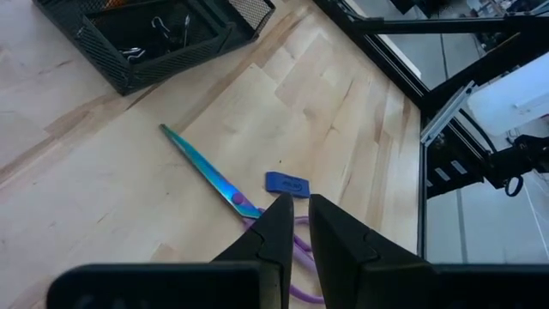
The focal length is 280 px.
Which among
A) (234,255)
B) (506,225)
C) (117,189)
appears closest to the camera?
(234,255)

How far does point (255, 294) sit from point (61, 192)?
196mm

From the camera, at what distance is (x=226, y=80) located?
30.6 cm

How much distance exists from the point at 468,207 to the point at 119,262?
9.862ft

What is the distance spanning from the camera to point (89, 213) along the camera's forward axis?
0.591 ft

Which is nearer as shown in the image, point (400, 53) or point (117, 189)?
point (117, 189)

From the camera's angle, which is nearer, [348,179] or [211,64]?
[211,64]

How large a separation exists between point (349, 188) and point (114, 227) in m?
0.254

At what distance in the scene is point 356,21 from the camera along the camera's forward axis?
53.1cm

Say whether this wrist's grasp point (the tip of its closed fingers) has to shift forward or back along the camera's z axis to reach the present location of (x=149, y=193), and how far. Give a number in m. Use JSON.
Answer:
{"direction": "forward", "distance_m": 0.098}

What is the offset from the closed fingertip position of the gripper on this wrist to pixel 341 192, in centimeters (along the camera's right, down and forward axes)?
(6.7, 2.4, 22.3)

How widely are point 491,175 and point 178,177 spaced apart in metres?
0.703

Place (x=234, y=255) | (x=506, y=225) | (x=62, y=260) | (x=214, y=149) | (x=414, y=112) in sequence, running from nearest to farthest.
(x=234, y=255) < (x=62, y=260) < (x=214, y=149) < (x=414, y=112) < (x=506, y=225)

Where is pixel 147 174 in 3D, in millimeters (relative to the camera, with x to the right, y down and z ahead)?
(-99, 14, 213)

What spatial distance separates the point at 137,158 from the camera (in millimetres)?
214

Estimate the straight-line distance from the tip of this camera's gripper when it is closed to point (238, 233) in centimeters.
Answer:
13.9

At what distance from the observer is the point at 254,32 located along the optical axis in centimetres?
35.2

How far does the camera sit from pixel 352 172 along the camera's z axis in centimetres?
36.2

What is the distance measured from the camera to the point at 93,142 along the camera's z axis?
201 millimetres

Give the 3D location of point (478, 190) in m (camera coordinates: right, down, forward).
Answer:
(2.066, 0.340, 2.821)

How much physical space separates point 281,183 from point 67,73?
202 mm

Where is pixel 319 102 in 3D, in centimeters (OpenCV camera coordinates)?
(6.0, -7.6, 39.0)

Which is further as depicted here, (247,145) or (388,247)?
(247,145)

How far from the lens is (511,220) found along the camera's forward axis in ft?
9.699

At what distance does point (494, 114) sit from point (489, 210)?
135.4cm

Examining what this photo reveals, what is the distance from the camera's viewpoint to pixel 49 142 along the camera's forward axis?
185 millimetres

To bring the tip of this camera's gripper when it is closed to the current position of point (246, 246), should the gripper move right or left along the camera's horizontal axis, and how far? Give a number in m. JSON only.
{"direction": "left", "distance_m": 0.017}
